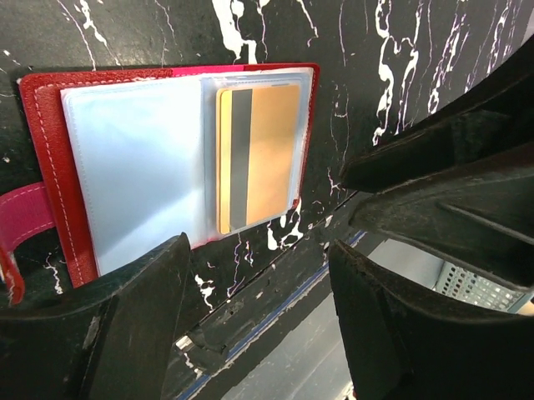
### gripper pushed 0.1 m where it points... still short of the gold credit card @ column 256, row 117?
No

